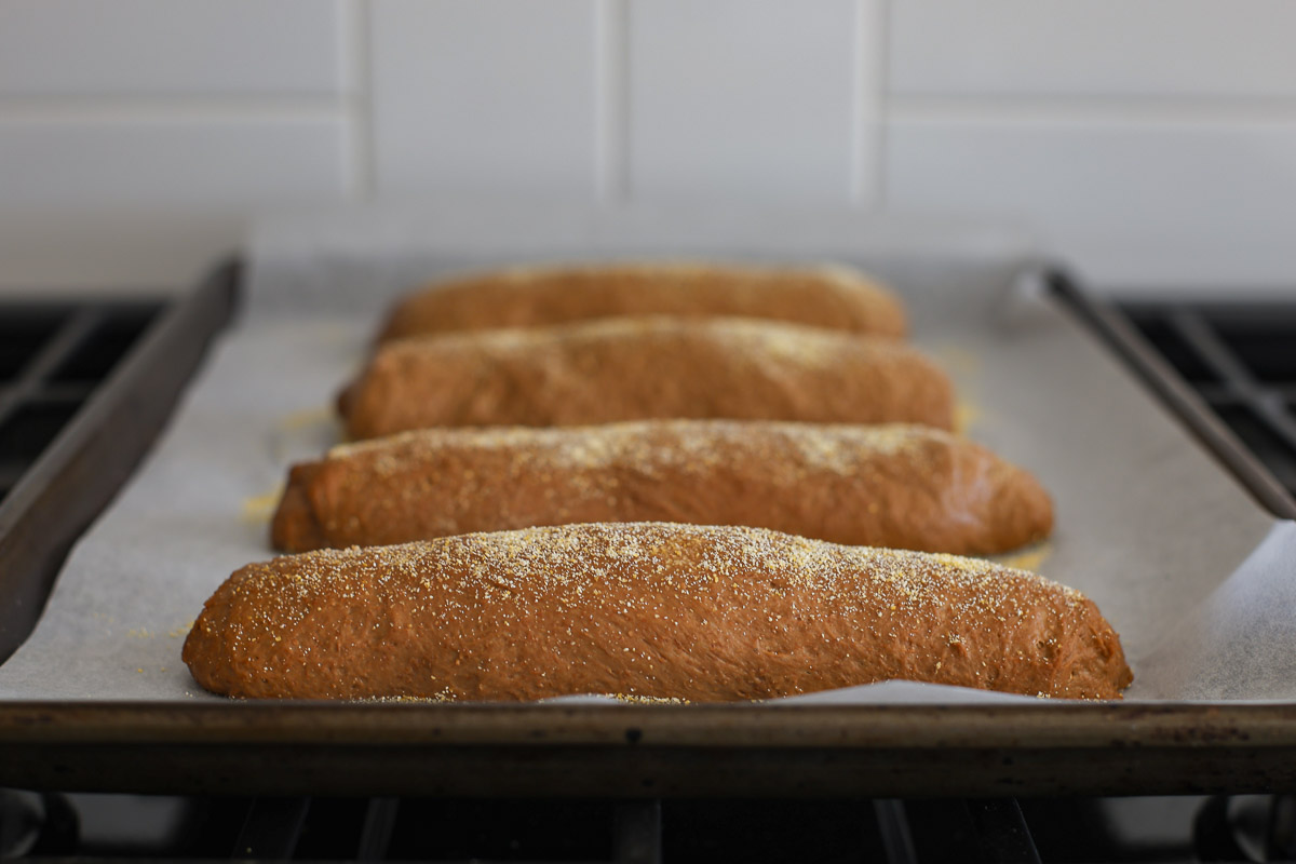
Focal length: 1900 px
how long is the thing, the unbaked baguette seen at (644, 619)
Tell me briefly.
Maybe 220 mm.

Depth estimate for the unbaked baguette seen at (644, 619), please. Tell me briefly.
Roughly 452 mm from the viewpoint.

